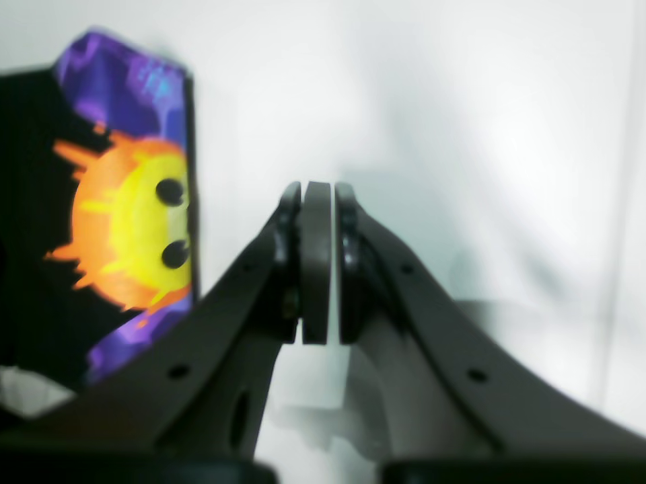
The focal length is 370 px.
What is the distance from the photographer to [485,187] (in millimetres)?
152

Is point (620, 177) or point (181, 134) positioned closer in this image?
point (620, 177)

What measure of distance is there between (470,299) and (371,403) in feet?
0.230

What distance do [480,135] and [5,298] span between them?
0.343 m

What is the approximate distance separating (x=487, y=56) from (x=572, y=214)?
7.2 cm

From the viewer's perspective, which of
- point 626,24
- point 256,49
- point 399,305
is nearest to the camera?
point 399,305

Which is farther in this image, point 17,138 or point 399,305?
point 17,138

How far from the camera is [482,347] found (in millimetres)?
64

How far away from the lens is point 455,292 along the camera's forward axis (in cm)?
16.0

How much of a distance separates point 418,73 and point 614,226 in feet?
0.322

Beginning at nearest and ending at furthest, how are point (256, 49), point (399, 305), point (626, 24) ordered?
point (399, 305) → point (626, 24) → point (256, 49)

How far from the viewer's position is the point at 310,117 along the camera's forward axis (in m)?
0.182

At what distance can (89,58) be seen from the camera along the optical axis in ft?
0.683

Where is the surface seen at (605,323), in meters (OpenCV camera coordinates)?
(0.107, 0.031, 0.139)

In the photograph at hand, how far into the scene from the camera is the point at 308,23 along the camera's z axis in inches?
7.04

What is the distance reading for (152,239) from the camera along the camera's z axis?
8.21 inches

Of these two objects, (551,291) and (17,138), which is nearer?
(551,291)

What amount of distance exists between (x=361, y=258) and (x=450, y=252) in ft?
0.269

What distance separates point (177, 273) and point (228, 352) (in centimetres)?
16.5

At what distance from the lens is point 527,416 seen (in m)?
0.050

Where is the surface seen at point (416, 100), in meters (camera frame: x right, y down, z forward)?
(0.041, -0.062, 0.161)

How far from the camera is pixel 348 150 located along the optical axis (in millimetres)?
175

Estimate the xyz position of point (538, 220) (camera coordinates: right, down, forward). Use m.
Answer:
(0.086, -0.008, 0.145)
